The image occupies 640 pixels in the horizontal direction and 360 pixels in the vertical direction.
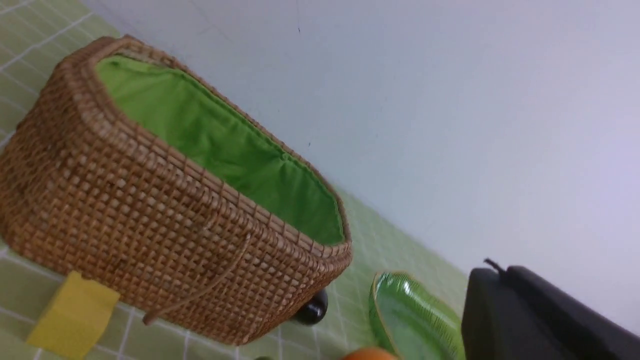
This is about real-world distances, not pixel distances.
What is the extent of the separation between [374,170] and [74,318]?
2.198 feet

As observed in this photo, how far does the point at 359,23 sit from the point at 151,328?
0.544 meters

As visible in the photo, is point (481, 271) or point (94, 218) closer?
point (481, 271)

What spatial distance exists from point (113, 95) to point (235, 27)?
0.385 meters

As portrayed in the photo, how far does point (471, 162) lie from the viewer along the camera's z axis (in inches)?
35.07

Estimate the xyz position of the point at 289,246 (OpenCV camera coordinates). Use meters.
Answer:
(-0.026, 0.047, 0.344)

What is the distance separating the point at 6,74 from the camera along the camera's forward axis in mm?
441

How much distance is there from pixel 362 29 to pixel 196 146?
0.387 meters

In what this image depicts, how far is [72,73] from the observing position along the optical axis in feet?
0.949

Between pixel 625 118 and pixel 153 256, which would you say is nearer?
pixel 153 256

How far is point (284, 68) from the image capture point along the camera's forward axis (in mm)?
744

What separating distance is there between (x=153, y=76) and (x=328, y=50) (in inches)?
15.70

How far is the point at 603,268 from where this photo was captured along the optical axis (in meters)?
1.095

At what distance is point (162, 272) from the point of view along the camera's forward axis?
32.8cm

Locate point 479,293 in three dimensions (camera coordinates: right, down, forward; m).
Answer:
(0.036, 0.025, 0.104)

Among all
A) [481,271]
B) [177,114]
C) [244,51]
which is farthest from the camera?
[244,51]

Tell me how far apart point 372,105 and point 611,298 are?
2.850 feet

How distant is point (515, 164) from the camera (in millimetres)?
897

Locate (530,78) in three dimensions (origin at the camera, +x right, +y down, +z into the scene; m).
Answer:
(0.359, -0.185, 0.788)

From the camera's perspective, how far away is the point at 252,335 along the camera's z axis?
0.386 m

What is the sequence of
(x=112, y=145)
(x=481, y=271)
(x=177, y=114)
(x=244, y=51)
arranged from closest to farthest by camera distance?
(x=481, y=271) → (x=112, y=145) → (x=177, y=114) → (x=244, y=51)

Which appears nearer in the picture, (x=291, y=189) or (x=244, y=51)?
(x=291, y=189)

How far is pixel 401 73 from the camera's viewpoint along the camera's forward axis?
2.514ft
